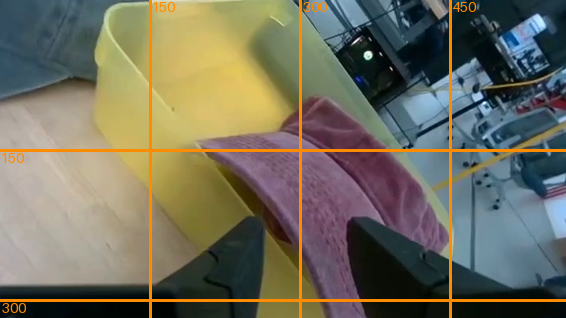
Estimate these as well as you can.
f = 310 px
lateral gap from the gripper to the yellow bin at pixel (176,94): Left: 83 mm
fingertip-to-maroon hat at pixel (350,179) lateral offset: Right: 30 mm
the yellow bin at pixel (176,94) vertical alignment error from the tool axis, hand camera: Up: 29 mm
